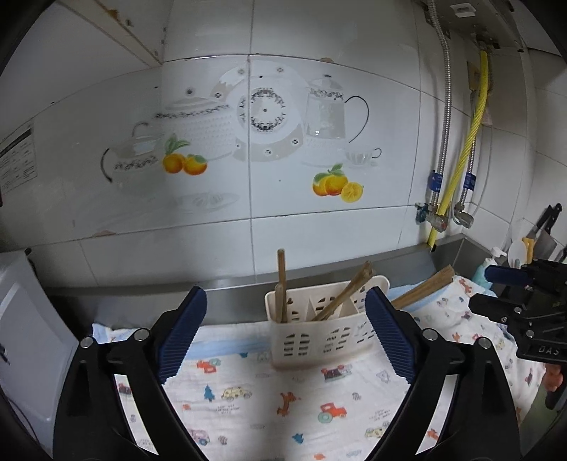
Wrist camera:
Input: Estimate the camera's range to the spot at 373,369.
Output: Approx. 30.7 centimeters
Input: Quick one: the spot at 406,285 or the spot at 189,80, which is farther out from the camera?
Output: The spot at 406,285
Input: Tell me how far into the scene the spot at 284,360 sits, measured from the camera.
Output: Approx. 30.8 centimeters
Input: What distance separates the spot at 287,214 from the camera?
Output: Approx. 35.2 centimeters
